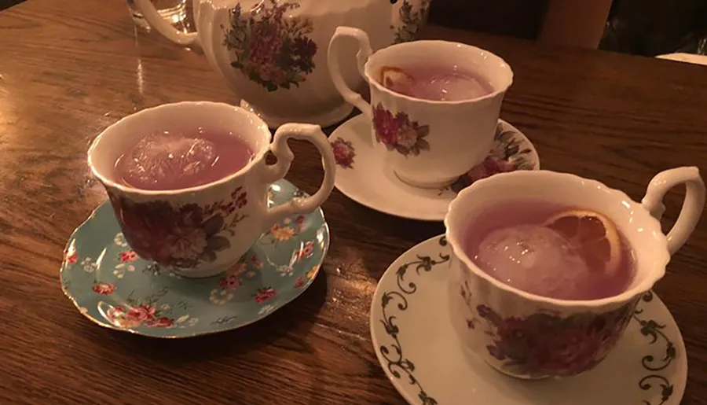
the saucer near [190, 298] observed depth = 21.6 inches
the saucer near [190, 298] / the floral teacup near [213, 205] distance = 2.3 inches
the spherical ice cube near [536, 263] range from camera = 19.4 inches
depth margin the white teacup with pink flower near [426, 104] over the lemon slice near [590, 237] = 3.4 inches
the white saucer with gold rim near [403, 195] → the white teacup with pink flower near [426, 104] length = 2.5 inches
